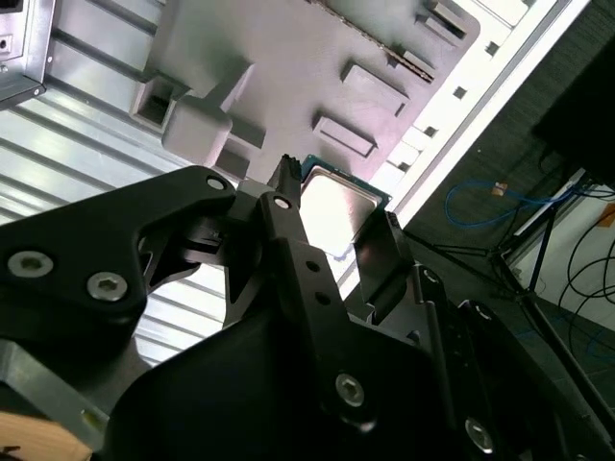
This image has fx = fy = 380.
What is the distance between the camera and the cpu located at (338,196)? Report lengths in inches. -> 5.9
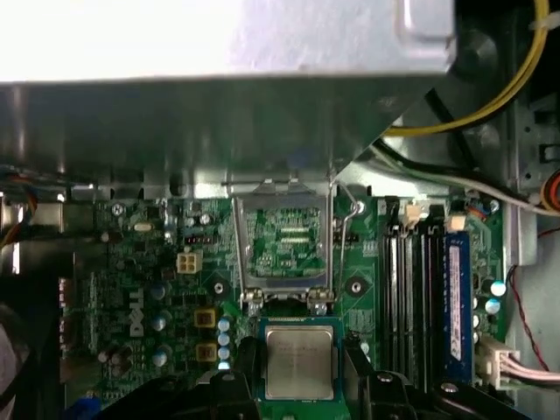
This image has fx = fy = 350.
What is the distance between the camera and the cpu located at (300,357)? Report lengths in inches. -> 5.9
